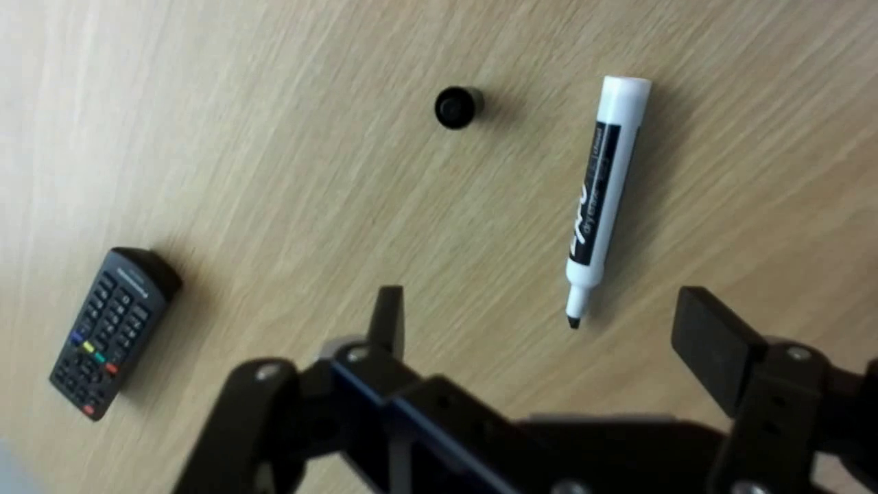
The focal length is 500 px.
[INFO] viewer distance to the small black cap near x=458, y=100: 0.208 meters
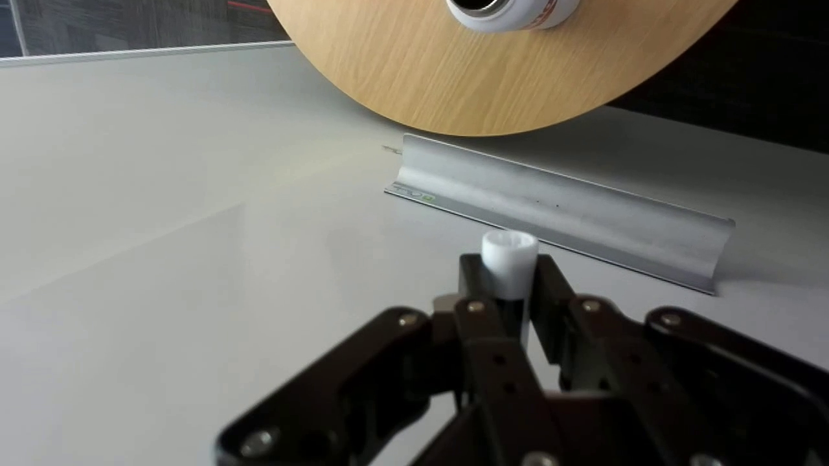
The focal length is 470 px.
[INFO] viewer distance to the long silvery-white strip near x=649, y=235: 0.421 meters
